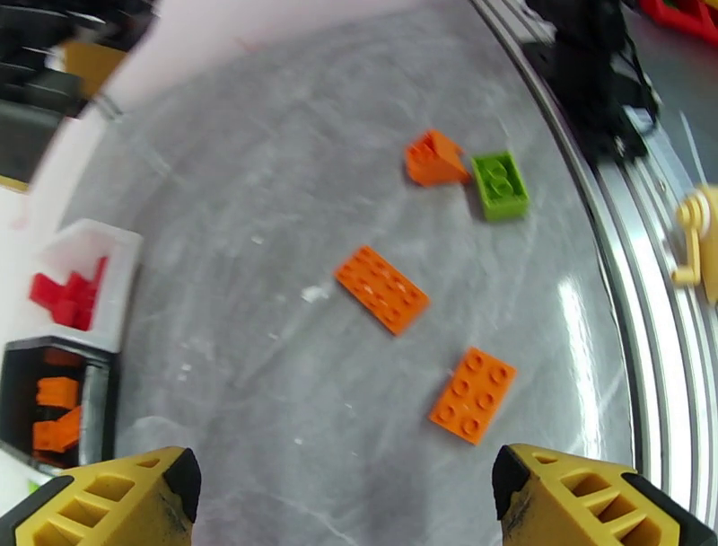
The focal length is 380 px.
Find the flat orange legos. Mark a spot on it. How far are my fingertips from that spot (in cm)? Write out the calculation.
Where the fingertips would meet: pixel (358, 469), depth ≈ 9.0 cm
Flat orange legos: pixel (381, 290), depth ≈ 24.6 cm
Forward = object depth − fingertip depth = 24.6 − 9.0 = 15.6 cm
Right of the fingertips ≈ 1.9 cm
Down from the fingertips ≈ -4.5 cm
Total distance = √(forward² + right² + down²) = √(15.6² + 1.9² + (-4.5)²) = 16.3 cm
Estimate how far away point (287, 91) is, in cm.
40.1
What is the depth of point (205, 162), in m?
0.389
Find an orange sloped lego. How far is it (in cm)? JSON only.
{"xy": [434, 160], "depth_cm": 25.9}
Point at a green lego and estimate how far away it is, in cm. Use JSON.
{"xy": [500, 185], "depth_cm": 24.2}
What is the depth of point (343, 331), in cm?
25.2
